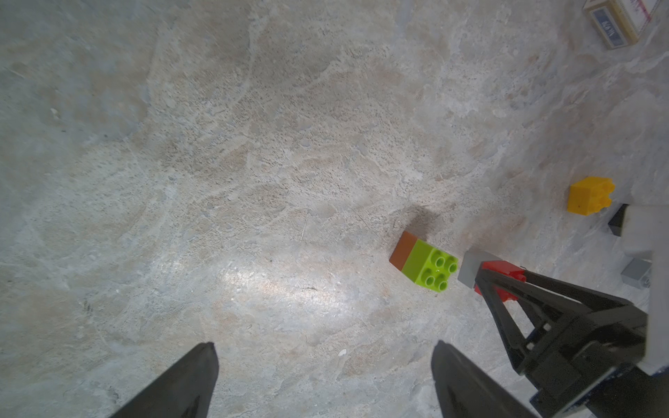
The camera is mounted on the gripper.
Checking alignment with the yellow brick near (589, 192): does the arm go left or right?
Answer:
Right
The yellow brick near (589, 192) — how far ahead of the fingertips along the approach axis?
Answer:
~17 cm
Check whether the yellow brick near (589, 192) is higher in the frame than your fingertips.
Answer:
Yes
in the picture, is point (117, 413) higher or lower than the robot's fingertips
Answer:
Lower
